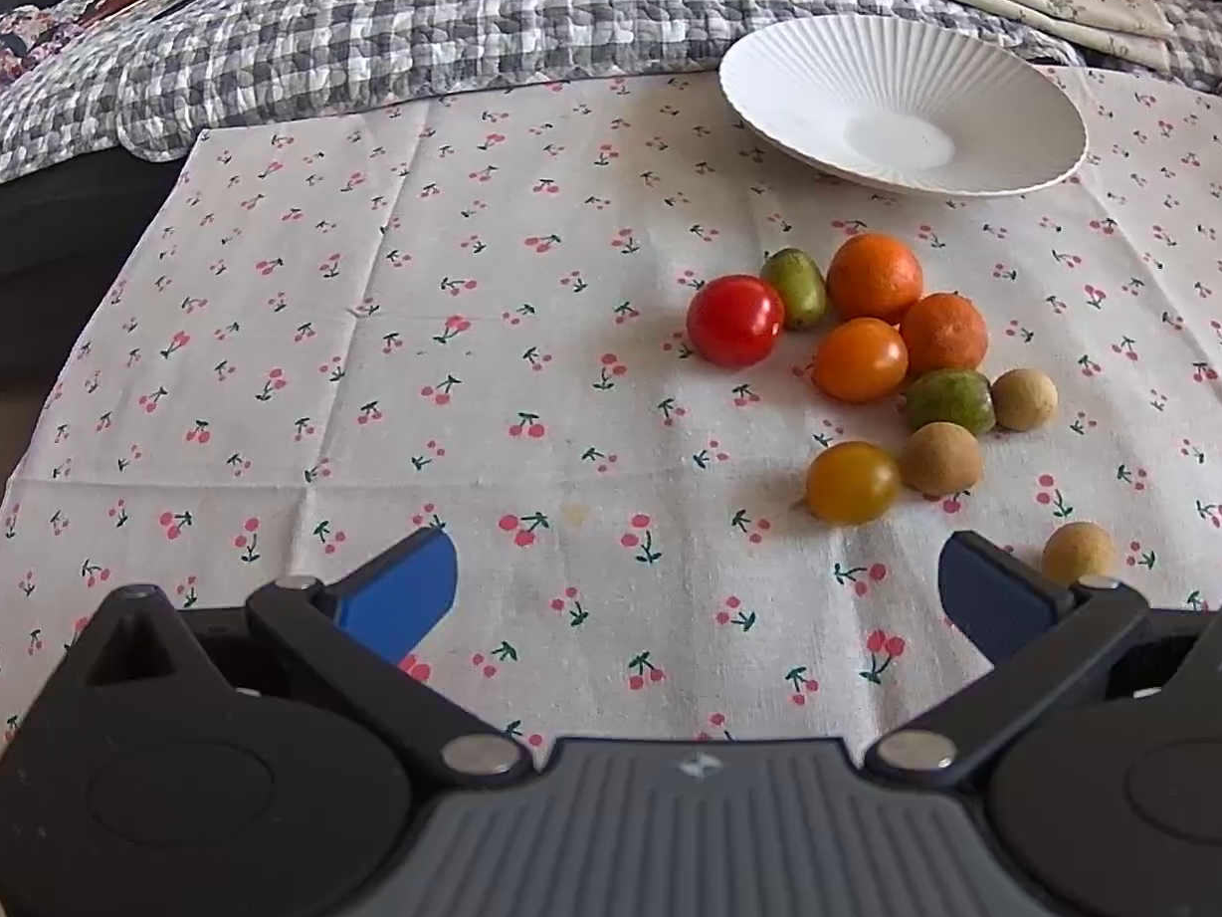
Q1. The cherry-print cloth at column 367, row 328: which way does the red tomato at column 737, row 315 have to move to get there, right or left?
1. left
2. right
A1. 1.

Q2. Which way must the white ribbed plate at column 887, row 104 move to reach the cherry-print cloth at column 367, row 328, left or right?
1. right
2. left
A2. 2.

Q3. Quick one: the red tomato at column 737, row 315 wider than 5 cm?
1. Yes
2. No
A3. 2.

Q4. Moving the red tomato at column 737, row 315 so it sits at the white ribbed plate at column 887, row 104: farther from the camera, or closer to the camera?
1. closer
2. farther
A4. 2.

